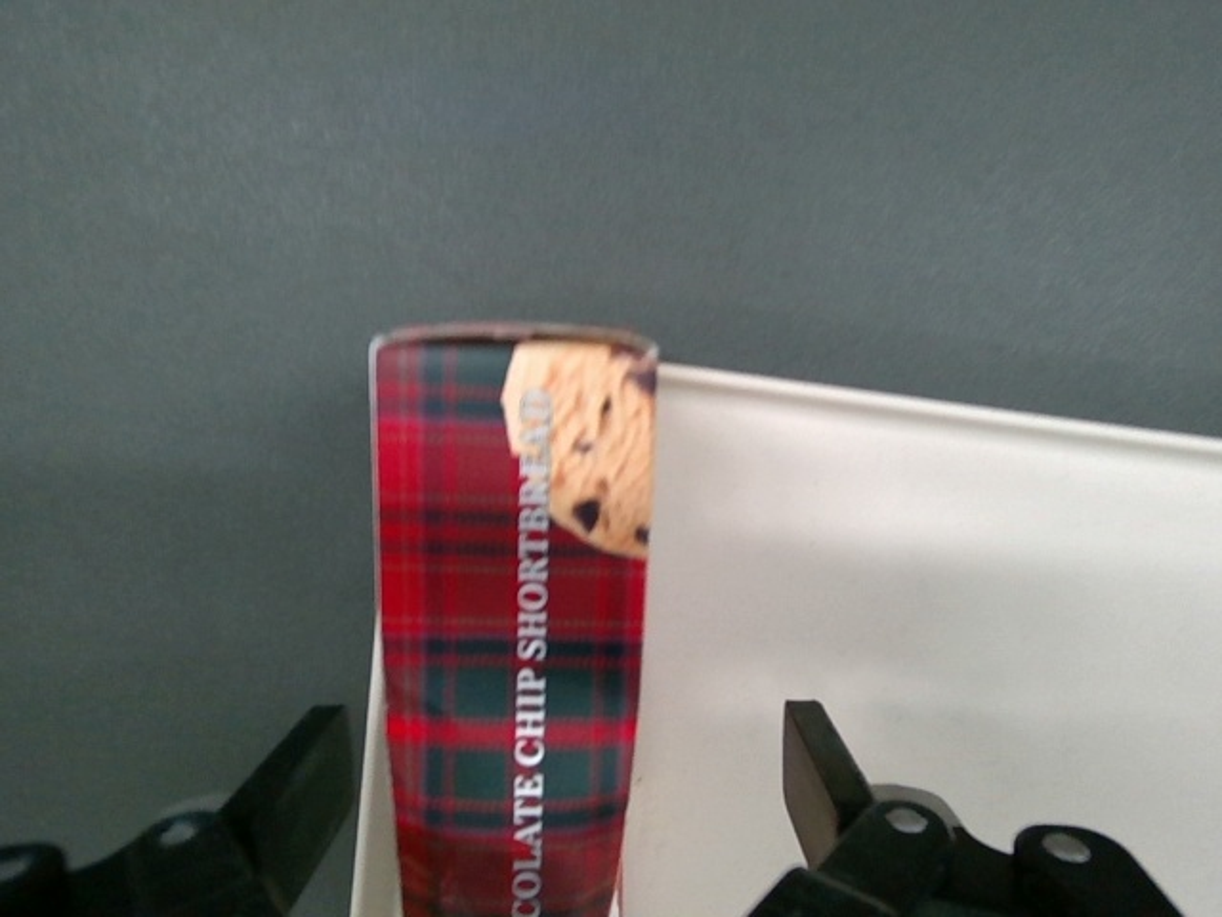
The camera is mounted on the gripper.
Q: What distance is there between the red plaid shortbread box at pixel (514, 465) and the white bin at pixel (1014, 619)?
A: About 17.6 cm, straight-line.
